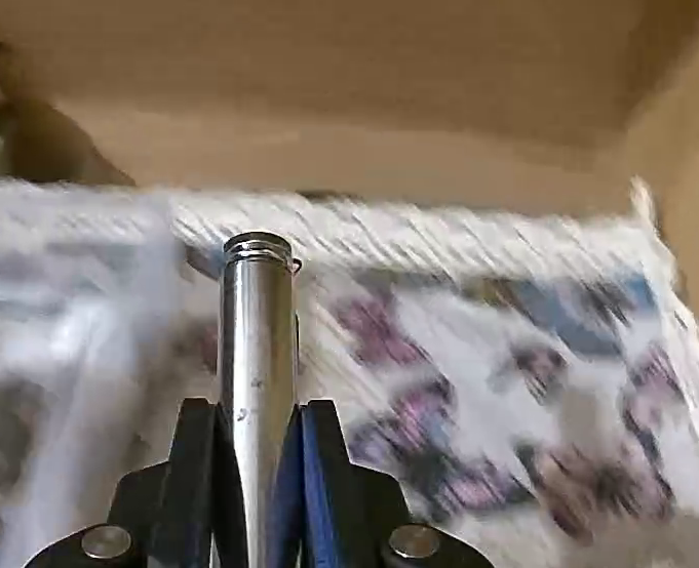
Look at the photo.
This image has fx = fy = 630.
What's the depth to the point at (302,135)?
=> 0.41 meters.
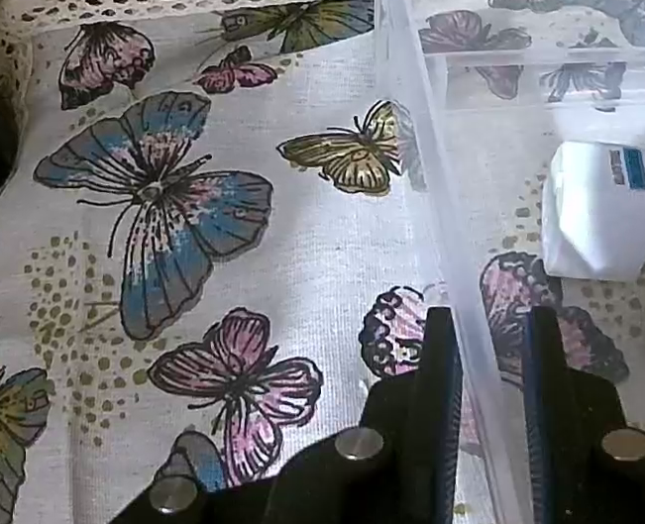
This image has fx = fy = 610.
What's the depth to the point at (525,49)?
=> 0.22 meters.
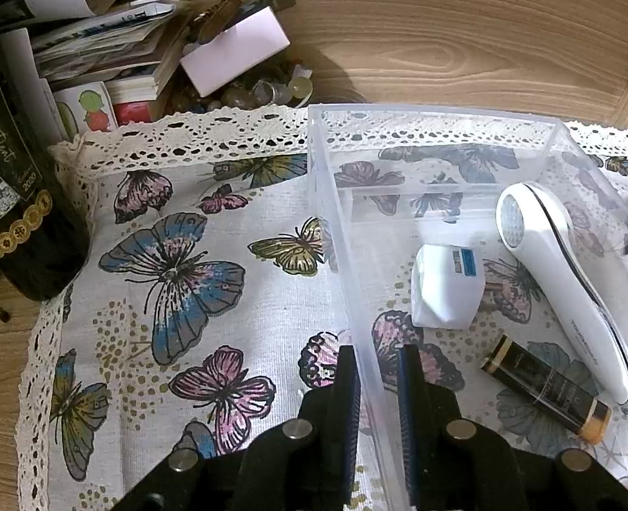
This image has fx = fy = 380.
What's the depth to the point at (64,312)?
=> 0.19 meters.
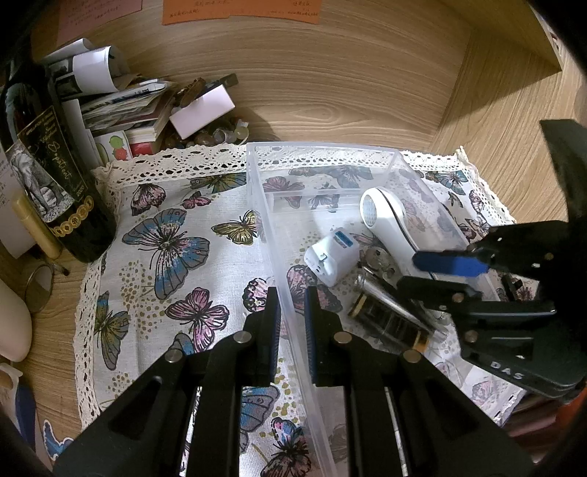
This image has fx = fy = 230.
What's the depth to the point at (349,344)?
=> 0.07 meters.
